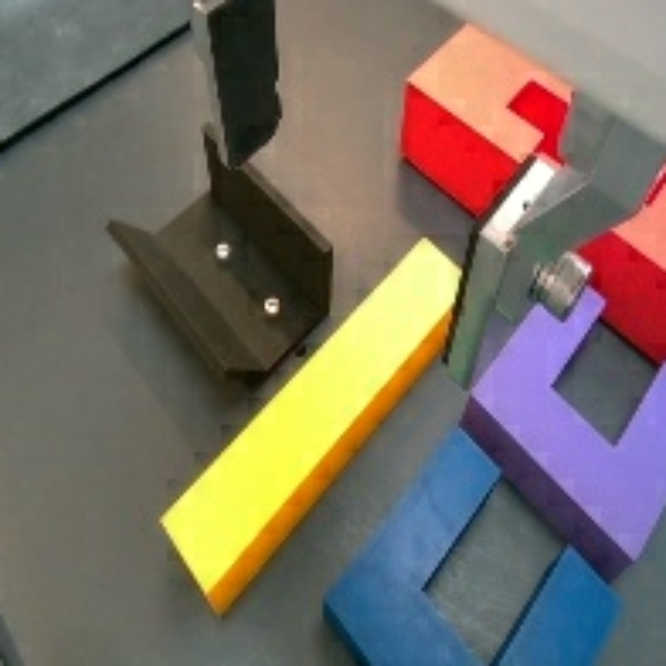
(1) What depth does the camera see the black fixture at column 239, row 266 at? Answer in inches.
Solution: approximately 14.2in
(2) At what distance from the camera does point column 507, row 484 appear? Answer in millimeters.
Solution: approximately 305mm
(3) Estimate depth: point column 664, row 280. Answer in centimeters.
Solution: approximately 30.8cm
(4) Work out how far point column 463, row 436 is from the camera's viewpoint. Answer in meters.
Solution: approximately 0.284m
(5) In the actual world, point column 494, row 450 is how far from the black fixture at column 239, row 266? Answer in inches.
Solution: approximately 7.3in
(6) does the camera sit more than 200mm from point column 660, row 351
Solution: yes
